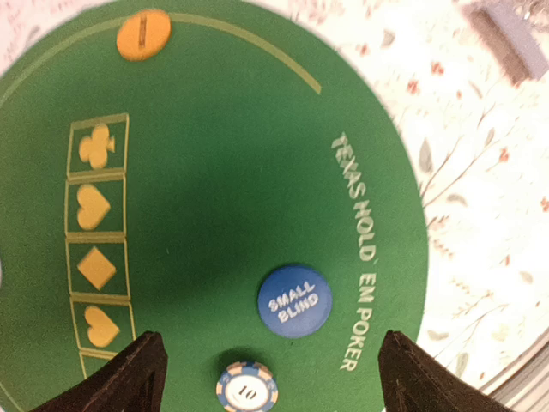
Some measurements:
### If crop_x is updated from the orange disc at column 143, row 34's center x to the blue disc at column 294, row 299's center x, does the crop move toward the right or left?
Right

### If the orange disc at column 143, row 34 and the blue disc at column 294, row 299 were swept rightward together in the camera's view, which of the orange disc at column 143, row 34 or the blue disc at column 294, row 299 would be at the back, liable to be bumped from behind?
The orange disc

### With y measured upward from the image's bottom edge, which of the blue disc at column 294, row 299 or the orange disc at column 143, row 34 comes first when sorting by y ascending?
The blue disc

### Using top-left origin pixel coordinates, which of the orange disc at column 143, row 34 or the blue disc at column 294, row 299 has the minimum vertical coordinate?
The orange disc

